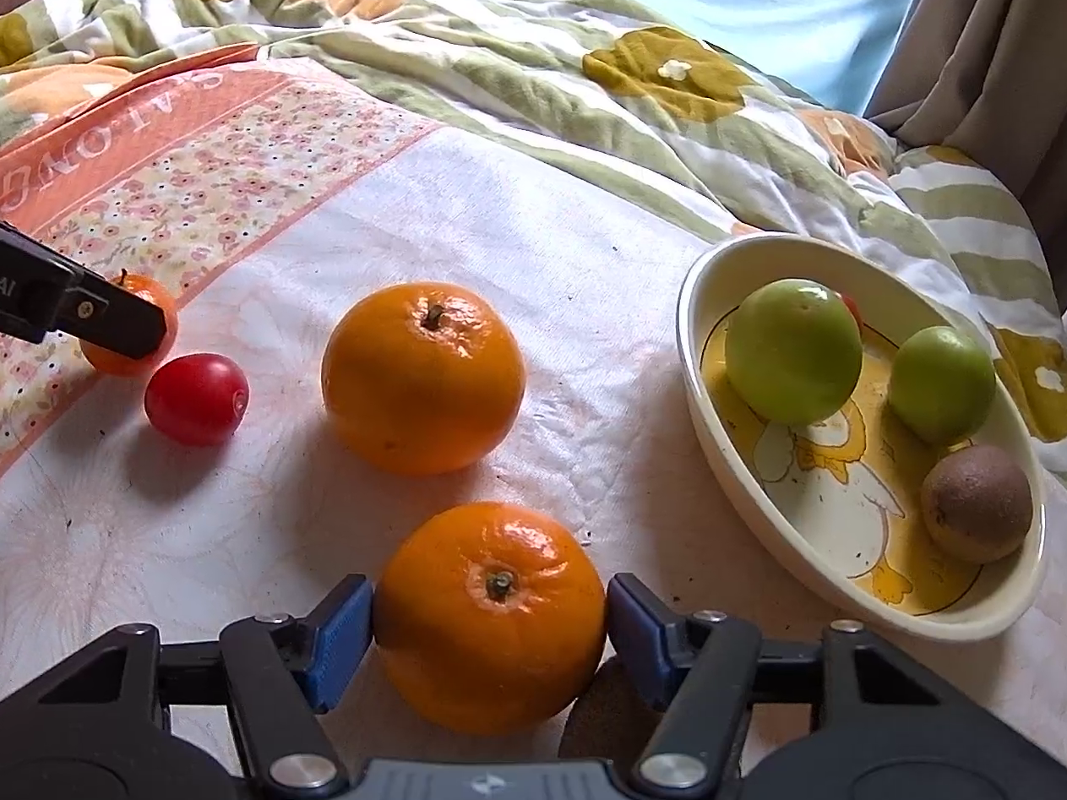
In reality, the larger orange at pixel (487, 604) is 0.05 m wide.
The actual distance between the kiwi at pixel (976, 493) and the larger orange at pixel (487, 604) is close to 0.20 m.
